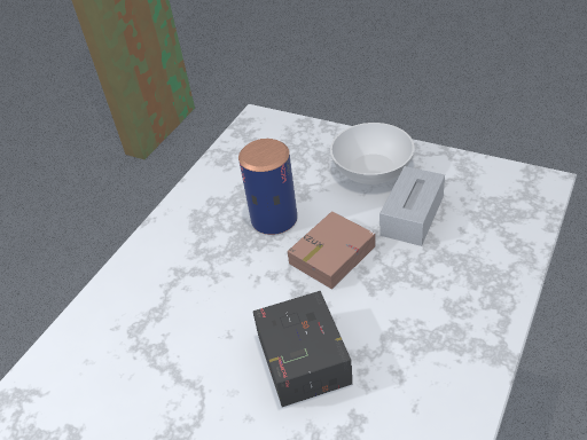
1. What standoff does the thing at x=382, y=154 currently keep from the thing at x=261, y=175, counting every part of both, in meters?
0.078
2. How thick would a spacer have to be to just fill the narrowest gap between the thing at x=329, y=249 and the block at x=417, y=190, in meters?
0.020
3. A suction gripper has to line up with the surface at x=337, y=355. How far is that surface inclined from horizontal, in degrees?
1
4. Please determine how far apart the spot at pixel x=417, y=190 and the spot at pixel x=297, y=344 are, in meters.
0.298
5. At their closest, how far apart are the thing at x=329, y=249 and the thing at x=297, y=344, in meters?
0.042
